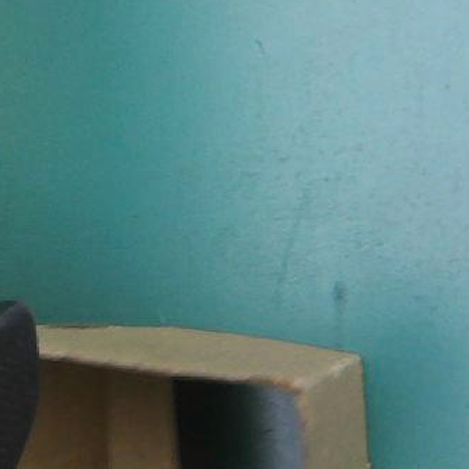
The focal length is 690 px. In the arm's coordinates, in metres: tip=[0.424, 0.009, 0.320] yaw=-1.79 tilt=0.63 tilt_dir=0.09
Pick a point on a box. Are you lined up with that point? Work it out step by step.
Box: pixel (244, 416)
Where the gripper would land if lowered vertically: (372, 346)
Error right in the picture: about -0.064 m
Error up in the picture: about -0.035 m
Picture right, in the arm's axes = (cos(yaw), sin(yaw)) = (cos(-1.79), sin(-1.79)) = (-0.217, -0.976)
Picture up, in the arm's axes = (-sin(yaw), cos(yaw)) = (0.976, -0.217)
Move = error right * picture right + error up * picture up = -0.064 * (-0.217, -0.976) + (-0.035) * (0.976, -0.217) = (-0.020, 0.070) m
New position = tip + move = (0.424, 0.009) + (-0.020, 0.070) = (0.404, 0.079) m
Distance to move = sqrt((-0.020)^2 + 0.070^2) = 0.073 m
Lined up (within 0.02 m)? 0.073 >= 0.02, so no
